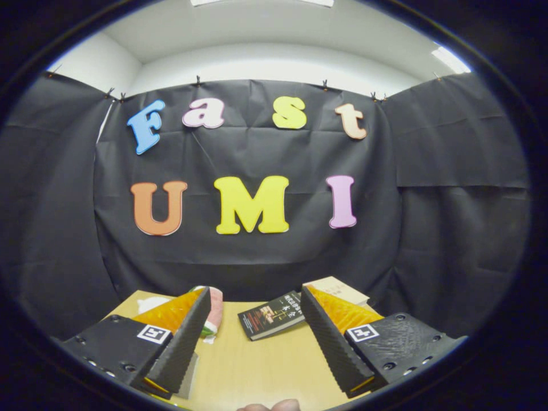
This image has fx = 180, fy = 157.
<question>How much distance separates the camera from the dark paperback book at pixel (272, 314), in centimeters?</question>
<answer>The depth is 56cm.</answer>
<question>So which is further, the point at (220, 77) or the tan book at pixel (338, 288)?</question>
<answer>The point at (220, 77), it's more distant.</answer>
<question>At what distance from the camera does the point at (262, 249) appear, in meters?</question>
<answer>Around 0.86m.</answer>
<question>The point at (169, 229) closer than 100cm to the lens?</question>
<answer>yes</answer>
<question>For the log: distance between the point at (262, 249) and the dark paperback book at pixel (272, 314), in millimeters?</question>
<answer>Estimated: 374mm.</answer>
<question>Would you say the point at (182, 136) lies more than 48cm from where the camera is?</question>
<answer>yes</answer>
